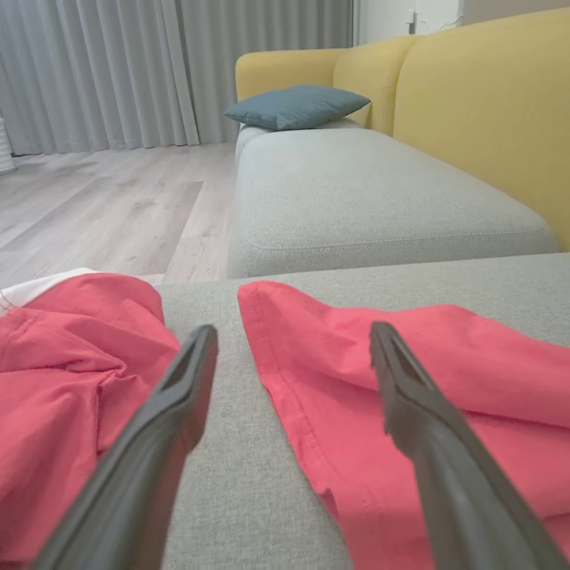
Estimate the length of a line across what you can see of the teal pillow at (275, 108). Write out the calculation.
Physical span ≈ 67.5 cm
Edge pixels: (224, 113), (371, 101)
Apparent span = √((371 − 224)² + (113 − 101)²) = 147 px
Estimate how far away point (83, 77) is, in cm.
318.2
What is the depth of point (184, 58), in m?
3.185
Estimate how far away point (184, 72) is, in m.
3.229
